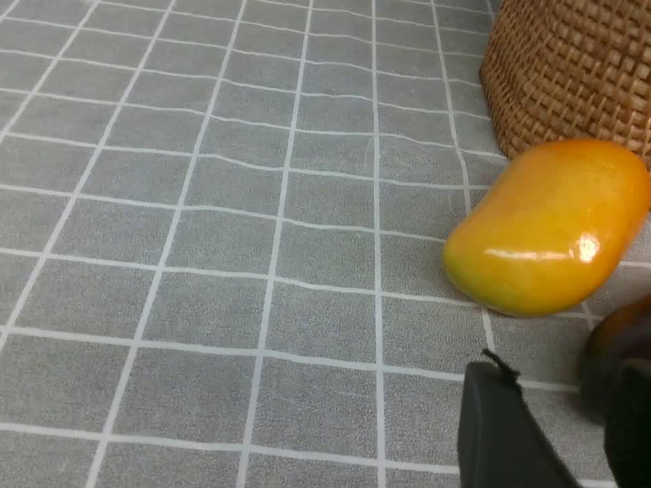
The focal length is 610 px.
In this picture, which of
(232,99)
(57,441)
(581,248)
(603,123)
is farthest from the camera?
(232,99)

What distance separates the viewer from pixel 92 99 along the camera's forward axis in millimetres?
351

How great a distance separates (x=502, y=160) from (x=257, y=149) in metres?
0.14

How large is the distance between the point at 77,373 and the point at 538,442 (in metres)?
0.19

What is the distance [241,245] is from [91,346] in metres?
0.08

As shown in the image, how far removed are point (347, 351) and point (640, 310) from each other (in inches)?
4.56

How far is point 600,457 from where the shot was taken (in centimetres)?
23.2

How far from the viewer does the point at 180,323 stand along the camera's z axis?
0.25 meters

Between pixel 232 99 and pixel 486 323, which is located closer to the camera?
pixel 486 323

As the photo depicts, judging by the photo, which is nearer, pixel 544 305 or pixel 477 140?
pixel 544 305

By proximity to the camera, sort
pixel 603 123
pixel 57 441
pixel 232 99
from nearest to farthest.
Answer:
pixel 57 441 → pixel 603 123 → pixel 232 99

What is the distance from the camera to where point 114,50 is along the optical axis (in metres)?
0.39

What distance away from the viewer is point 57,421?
8.46 inches

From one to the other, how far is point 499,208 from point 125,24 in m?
0.29

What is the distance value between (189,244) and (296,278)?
0.05 meters

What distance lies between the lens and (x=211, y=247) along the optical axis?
0.28 metres

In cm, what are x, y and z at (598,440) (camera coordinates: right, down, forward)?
(10.5, 7.6, 23.7)

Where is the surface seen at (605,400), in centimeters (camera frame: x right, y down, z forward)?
(10.3, 5.8, 22.6)

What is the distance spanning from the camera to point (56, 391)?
0.730 feet

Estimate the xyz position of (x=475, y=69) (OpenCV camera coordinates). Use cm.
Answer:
(10.5, -12.3, 43.6)

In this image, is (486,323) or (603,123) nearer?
(486,323)

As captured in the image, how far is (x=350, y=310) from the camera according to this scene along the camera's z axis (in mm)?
267

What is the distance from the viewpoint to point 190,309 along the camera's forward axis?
25.6 centimetres
